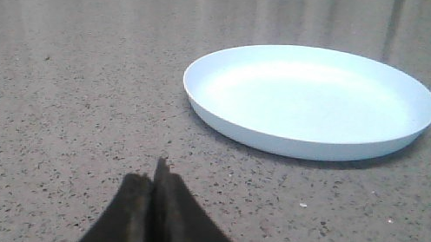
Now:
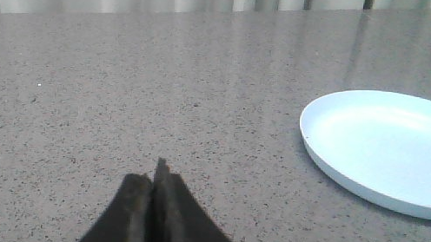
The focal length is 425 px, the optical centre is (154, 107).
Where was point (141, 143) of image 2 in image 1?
[162, 101]
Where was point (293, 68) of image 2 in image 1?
[327, 40]
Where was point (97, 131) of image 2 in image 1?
[115, 90]
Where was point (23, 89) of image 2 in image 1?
[36, 56]
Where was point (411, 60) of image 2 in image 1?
out of view
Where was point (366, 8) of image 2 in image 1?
out of view
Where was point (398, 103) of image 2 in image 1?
out of view
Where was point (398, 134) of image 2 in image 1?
out of view
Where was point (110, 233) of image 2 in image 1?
on the gripper
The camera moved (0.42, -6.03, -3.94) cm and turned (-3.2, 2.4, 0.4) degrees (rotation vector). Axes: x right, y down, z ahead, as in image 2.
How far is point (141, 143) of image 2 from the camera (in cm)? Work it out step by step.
In image 1: (162, 101)
Lens distortion: small
With the camera's turn undone = (162, 101) rotated by (3.2, -2.4, -0.4) degrees = (144, 77)
Parallax in y = 77 - 143 = -66 px
Pixels from centre = 77 - 107 = -30 px
Depth = (focal length × move down - pixels from centre × move ahead) / parallax = (425 × (-6.03) - (-30) × (-3.94)) / (-66) = (-2562.75 - 118.2) / (-66) = -2680.95 / (-66) = 40.6 cm
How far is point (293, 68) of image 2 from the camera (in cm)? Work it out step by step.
In image 1: (327, 40)
Lens distortion: small
With the camera's turn undone = (327, 40) rotated by (3.2, -2.4, -0.4) degrees = (308, 16)
Parallax in y = 16 - 68 = -52 px
Pixels from centre = 16 - 107 = -91 px
Depth = (focal length × move down - pixels from centre × move ahead) / parallax = (425 × (-6.03) - (-91) × (-3.94)) / (-52) = (-2562.75 - 358.54) / (-52) = -2921.29 / (-52) = 56.2 cm
